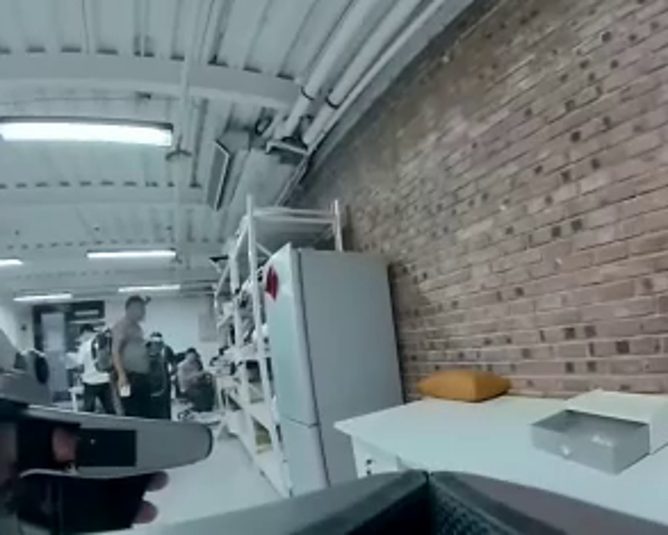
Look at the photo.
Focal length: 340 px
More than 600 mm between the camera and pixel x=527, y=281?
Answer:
Yep.
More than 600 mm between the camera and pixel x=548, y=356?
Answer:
Yep.
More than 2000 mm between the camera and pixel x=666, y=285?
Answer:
Nope.
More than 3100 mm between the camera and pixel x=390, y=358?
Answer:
Nope.
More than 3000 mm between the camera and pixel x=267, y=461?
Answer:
Nope.
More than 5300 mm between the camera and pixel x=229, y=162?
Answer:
Nope.
